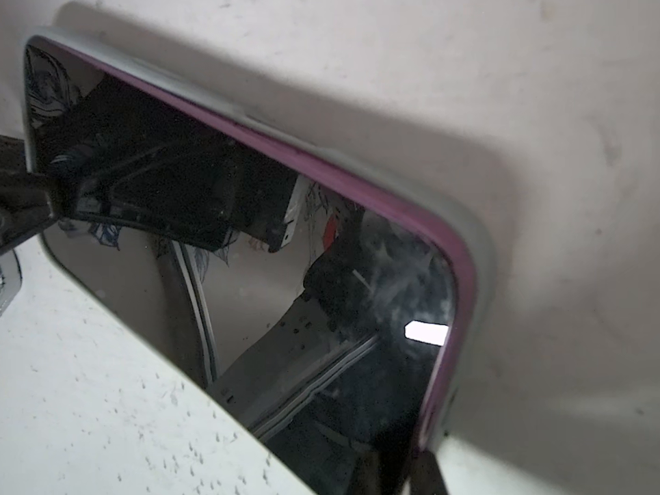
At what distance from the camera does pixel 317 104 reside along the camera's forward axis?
0.317ft

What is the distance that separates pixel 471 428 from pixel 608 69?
0.07 meters

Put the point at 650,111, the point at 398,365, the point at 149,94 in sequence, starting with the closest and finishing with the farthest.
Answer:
the point at 650,111 < the point at 398,365 < the point at 149,94

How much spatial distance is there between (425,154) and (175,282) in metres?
0.09

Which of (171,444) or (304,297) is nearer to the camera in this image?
(304,297)

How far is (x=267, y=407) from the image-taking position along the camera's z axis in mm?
128

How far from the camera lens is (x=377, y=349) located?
101mm

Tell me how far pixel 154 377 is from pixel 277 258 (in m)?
0.08

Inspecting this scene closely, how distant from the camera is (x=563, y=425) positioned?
0.09 m

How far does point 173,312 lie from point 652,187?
0.13 m

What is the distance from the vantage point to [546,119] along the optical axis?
0.07 meters

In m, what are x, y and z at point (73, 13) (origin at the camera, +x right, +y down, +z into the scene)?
(-0.072, -0.063, 0.138)

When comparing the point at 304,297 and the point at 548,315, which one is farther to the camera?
the point at 304,297

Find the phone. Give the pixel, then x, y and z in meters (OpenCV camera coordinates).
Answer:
(238,246), at (-0.022, -0.001, 0.119)

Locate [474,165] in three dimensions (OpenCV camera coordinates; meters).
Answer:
(0.027, -0.014, 0.081)

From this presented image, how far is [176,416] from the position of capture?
0.17m

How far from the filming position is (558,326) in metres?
0.08

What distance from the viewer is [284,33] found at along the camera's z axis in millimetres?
96
